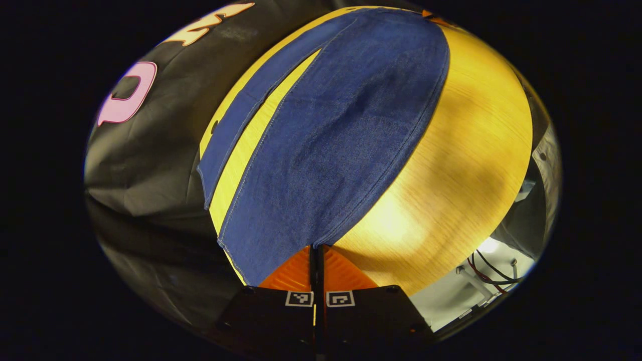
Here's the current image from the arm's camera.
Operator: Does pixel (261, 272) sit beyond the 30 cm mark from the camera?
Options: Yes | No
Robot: No
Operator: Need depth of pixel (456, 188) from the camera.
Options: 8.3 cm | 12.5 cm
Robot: 8.3 cm
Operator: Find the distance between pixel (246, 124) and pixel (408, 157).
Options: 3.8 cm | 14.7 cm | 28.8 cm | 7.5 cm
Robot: 28.8 cm
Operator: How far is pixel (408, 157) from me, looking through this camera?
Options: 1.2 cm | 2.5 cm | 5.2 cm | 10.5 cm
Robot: 10.5 cm
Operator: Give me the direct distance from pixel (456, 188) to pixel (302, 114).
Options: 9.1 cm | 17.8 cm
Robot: 17.8 cm
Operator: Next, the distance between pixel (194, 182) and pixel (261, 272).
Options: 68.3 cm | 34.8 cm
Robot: 68.3 cm
